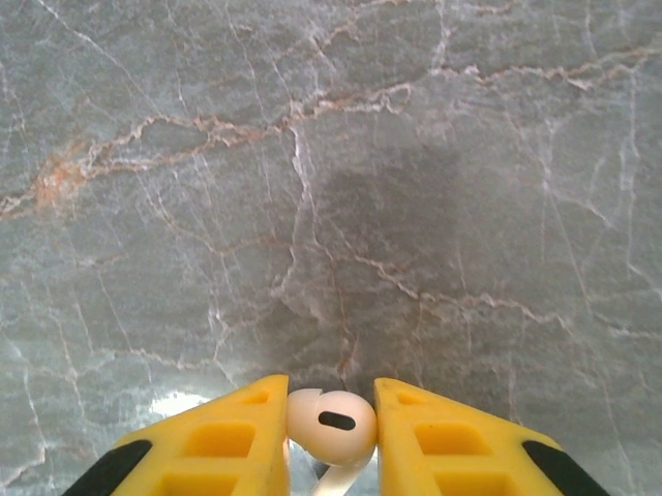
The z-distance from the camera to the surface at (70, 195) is 10.0 centimetres.
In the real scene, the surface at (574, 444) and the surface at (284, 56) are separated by 11.0 centimetres, point to point.
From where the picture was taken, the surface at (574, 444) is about 9.1 centimetres away.
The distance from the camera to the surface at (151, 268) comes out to 10.0 centimetres.
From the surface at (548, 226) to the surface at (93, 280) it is 10.9 centimetres.
